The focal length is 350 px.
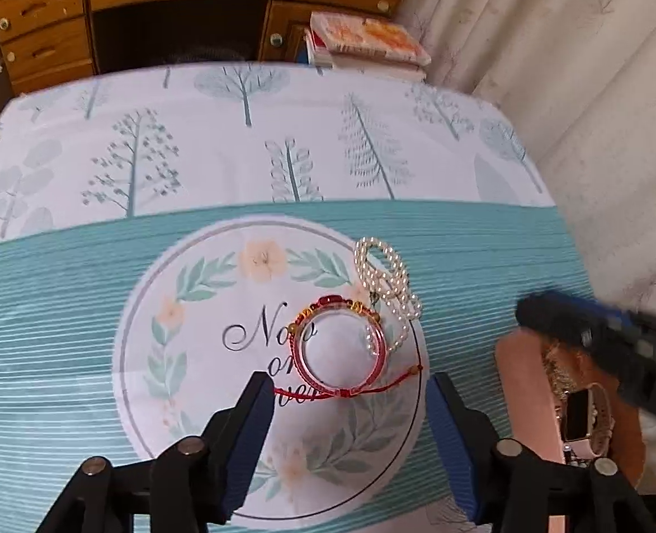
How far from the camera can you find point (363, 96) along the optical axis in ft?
1.118

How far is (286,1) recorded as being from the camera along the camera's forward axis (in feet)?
2.271

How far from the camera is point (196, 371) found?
186 millimetres

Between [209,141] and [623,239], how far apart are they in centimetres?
50.1

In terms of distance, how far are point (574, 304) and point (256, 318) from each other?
0.175 metres

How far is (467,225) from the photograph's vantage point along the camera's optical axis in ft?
0.949

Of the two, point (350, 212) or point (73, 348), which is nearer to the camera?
point (73, 348)

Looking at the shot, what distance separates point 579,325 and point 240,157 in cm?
25.6

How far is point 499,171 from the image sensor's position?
0.342 metres

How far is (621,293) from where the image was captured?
34.3cm

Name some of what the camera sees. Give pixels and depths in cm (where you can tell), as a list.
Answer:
- pearl strand (390, 284)
- red bangle (339, 354)
- table (68, 306): 18.1 cm

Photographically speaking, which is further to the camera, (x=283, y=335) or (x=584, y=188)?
(x=584, y=188)

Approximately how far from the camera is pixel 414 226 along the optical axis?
0.272m

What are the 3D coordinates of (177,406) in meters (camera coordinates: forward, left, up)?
(0.174, 0.088, -0.079)

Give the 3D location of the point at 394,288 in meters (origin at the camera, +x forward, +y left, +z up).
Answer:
(0.237, -0.046, -0.015)

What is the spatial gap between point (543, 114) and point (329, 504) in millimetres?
605

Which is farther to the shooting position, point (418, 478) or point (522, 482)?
point (418, 478)

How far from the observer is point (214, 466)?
0.224 feet
